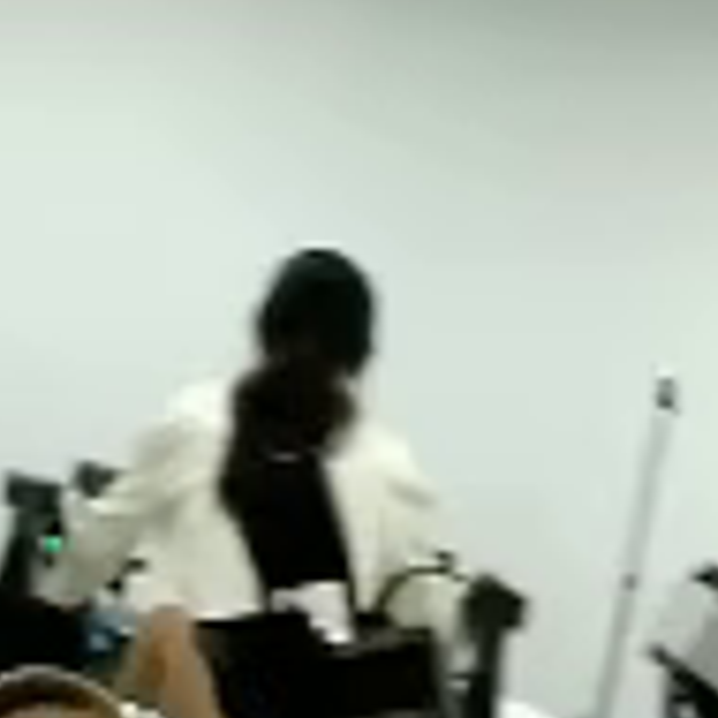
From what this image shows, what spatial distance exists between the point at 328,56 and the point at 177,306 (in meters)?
0.69

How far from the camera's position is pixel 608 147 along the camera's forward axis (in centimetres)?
445.1

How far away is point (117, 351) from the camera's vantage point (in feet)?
14.40

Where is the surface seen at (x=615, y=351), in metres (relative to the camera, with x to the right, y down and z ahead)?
(0.598, -0.014, 4.409)

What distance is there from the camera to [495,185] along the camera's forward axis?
4.44 m

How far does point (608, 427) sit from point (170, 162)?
3.999ft

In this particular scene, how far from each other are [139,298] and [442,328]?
2.385 ft

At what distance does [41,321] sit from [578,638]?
58.52 inches

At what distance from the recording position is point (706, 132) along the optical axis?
14.629 ft

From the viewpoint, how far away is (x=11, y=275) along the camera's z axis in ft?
14.43

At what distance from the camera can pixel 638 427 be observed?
14.408 ft

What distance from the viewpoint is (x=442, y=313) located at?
4.41m

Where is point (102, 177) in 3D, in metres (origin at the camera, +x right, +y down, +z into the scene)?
(-0.622, -0.443, 4.421)

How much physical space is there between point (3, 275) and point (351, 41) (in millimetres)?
1005

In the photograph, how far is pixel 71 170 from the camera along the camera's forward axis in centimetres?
442.1

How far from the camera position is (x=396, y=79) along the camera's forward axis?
4.45 metres

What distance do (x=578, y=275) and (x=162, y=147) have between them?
1.04 m

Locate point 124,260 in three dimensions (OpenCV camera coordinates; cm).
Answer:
(-56.6, -24.1, 440.8)
